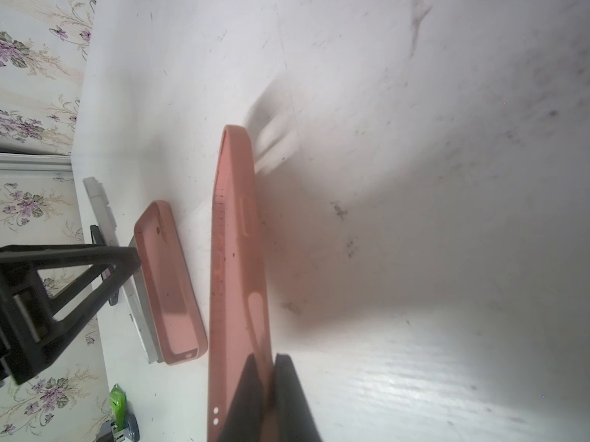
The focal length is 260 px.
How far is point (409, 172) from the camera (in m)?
0.10
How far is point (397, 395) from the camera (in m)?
0.11
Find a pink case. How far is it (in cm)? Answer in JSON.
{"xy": [177, 319], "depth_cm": 26.1}
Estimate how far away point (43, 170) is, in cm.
72.9
